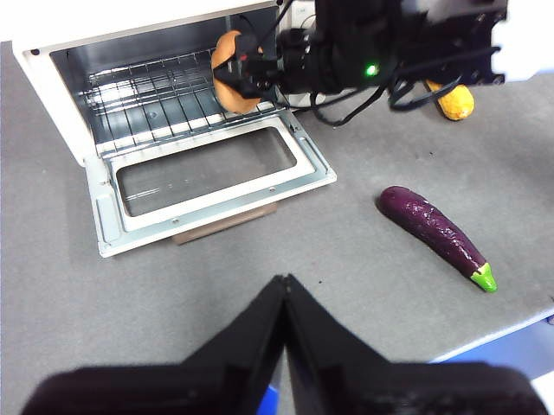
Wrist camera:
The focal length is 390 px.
Relative move from jaws to the cream-white oven located at (52,73)?
0.240 m left, 0.058 m up, 0.326 m forward.

how far is the brown potato located at (232,95) away from the gripper tips
0.417 m.

